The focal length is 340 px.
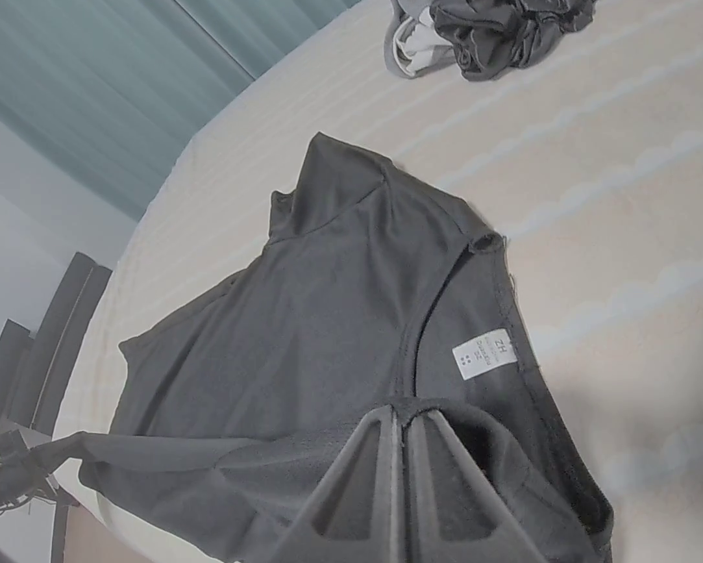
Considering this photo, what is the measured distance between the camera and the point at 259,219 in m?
0.459

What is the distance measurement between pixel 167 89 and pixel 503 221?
2.030m

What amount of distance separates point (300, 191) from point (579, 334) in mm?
310

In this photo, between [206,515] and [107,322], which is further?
[107,322]

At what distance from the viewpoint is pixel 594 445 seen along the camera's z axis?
124 mm

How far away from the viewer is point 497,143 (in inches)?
9.57

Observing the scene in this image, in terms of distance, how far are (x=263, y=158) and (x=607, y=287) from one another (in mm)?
581

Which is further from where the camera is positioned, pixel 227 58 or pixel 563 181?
pixel 227 58

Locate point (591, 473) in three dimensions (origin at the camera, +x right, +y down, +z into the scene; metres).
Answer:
(0.104, 0.091, 0.120)

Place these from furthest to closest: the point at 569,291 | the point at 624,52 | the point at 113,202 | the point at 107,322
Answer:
1. the point at 113,202
2. the point at 107,322
3. the point at 624,52
4. the point at 569,291

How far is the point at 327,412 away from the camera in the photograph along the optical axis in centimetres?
22.3

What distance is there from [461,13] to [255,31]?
1.522 m

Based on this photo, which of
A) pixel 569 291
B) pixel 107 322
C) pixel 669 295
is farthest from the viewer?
pixel 107 322

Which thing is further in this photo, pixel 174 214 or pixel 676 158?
pixel 174 214

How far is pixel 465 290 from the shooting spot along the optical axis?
0.203 meters

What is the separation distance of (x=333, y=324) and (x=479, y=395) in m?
0.127

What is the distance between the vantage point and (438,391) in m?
0.185

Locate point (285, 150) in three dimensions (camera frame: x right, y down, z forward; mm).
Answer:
(-113, -216, 535)

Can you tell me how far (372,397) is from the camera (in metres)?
0.207

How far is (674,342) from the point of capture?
0.116 meters

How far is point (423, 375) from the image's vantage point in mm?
197

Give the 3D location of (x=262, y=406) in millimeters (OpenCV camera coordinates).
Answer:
(-72, 100, 263)

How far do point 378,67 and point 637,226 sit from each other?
1.570ft
